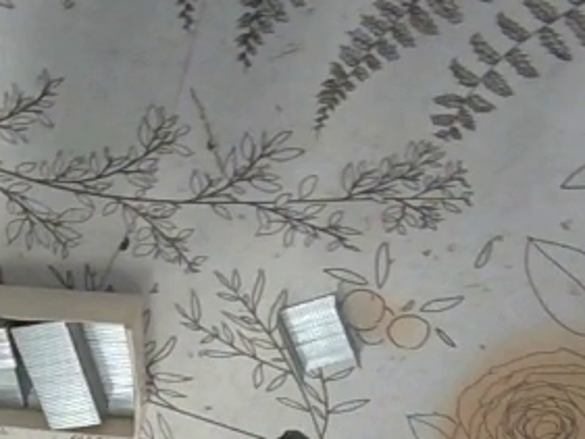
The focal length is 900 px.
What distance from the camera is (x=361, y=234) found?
184 millimetres

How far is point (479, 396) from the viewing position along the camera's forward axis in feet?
0.65

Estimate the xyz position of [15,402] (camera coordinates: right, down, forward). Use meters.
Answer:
(-0.063, 0.041, 0.196)

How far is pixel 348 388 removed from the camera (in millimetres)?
198

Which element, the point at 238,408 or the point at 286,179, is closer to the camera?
the point at 286,179

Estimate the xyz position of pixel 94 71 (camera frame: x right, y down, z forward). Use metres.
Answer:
(-0.038, -0.028, 0.173)

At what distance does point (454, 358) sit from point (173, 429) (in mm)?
64

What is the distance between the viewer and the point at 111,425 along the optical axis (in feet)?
0.64

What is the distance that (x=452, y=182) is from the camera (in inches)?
7.05

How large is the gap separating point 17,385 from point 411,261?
88mm

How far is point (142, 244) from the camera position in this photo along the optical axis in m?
0.19

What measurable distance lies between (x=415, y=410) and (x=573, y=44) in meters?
0.08

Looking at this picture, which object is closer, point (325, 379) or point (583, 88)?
point (583, 88)

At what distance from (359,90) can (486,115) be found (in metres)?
0.02

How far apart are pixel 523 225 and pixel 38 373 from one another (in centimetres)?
10.1

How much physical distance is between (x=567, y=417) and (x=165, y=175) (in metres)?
0.10

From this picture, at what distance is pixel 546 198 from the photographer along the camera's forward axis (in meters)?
0.18

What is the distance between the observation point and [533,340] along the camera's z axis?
0.19 meters

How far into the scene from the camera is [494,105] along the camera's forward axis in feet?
0.57

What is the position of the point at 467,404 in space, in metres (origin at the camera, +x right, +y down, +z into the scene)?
(0.036, 0.040, 0.198)

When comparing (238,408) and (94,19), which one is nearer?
(94,19)
